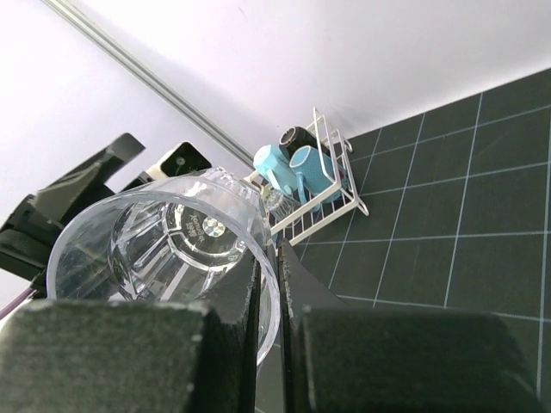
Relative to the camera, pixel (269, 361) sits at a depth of 0.616 meters.
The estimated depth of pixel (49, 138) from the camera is 0.781 meters.
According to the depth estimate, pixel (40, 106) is 0.777 meters from the camera.
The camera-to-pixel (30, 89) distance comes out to 0.769 meters.
